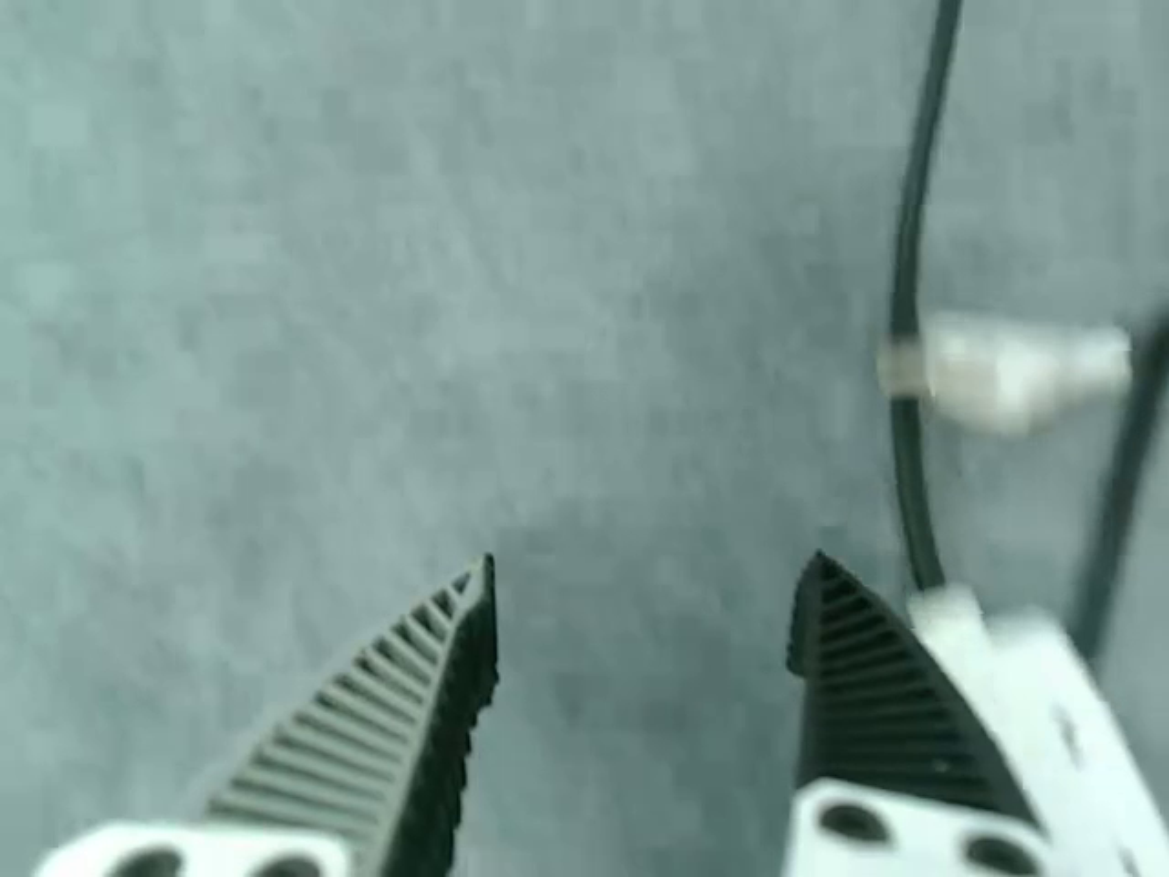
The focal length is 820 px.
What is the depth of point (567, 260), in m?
0.17
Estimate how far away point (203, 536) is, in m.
0.15
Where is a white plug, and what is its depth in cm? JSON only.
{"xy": [1000, 375], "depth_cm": 15.2}
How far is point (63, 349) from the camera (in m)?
0.15
